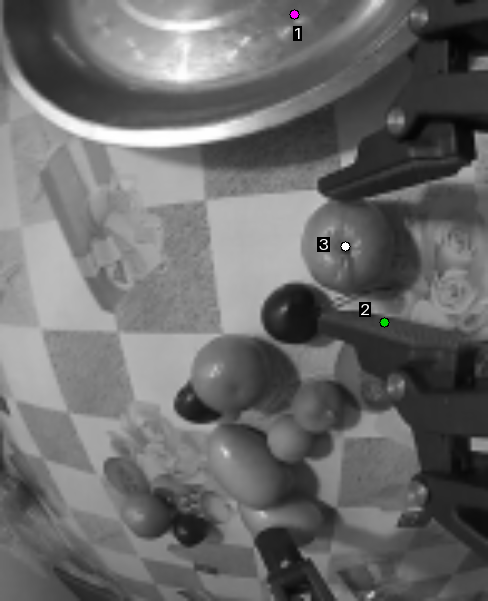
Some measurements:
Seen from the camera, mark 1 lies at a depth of 4.7 in.
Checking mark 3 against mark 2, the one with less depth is mark 2.
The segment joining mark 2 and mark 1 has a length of 5.3 in.
